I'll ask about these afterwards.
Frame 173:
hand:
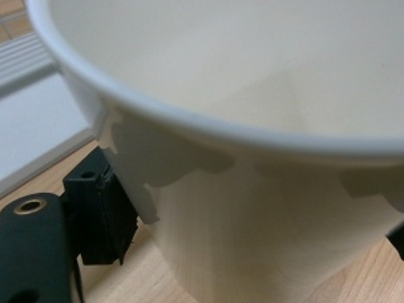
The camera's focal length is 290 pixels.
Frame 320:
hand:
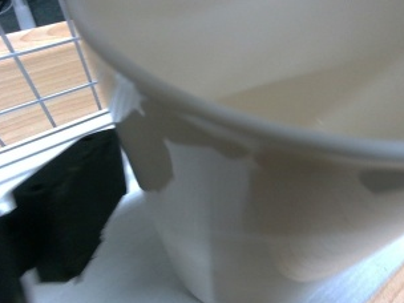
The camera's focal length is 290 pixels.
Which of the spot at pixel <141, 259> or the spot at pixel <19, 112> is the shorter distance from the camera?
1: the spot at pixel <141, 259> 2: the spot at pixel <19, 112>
1: the spot at pixel <141, 259>

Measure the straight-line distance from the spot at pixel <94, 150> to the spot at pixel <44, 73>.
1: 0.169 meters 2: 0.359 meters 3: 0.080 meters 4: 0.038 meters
1: 0.169 meters

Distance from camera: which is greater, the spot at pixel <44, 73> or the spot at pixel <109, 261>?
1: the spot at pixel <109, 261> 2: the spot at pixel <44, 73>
2: the spot at pixel <44, 73>

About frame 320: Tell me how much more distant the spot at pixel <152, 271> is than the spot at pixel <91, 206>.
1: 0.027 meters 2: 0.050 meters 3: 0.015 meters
2: 0.050 meters

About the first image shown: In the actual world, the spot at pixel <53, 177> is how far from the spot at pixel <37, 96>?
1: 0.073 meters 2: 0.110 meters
1: 0.073 meters

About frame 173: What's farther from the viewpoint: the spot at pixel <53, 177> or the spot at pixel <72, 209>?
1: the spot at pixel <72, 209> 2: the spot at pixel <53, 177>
2: the spot at pixel <53, 177>

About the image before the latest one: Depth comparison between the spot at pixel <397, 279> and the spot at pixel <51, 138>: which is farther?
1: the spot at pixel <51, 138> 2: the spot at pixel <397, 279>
1: the spot at pixel <51, 138>

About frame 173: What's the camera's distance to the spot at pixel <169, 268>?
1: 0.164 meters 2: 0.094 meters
1: 0.164 meters

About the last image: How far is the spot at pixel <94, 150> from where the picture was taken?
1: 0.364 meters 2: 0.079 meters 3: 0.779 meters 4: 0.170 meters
2: 0.079 meters

